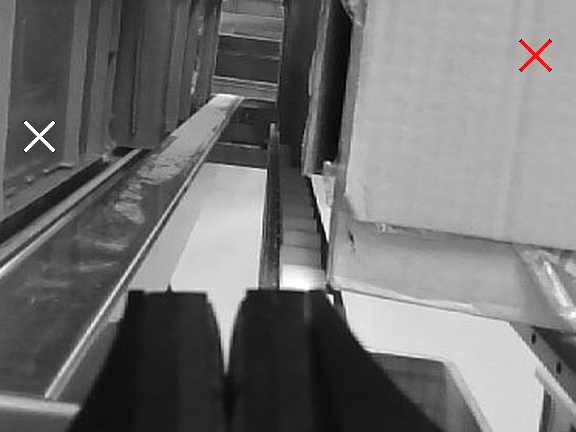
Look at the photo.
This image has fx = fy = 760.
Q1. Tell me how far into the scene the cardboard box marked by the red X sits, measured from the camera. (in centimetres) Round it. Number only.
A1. 32

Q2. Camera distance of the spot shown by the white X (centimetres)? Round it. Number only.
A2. 43

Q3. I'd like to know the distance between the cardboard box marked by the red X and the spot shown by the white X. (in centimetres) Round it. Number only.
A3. 27

